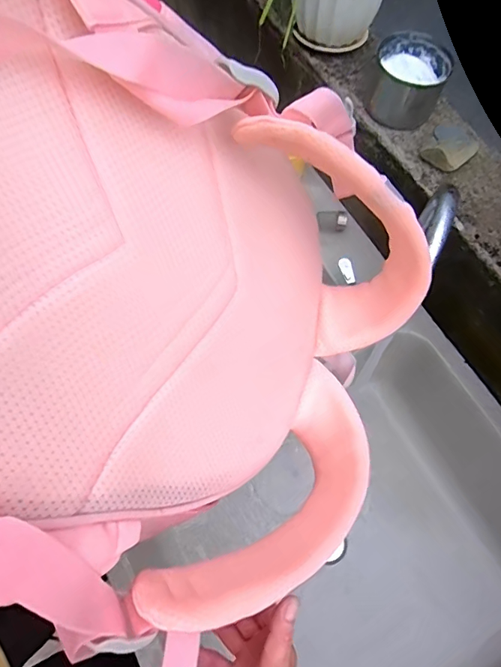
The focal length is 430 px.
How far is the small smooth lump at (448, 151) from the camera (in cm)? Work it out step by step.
Edges: (464, 128), (435, 168)
Physical size ≈ 7.0 cm
Size in pixels = √((464 − 435)² + (168 − 128)²) = 49 px
Depth = focal length × physical size ÷ size in pixels = 430 × 7.0 ÷ 49 = 61.4 cm
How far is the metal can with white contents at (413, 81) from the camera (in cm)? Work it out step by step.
Edges: (426, 36), (383, 125)
Physical size ≈ 14.2 cm
Size in pixels = √((426 − 383)² + (125 − 36)²) = 99 px
Depth = focal length × physical size ÷ size in pixels = 430 × 14.2 ÷ 99 = 61.7 cm
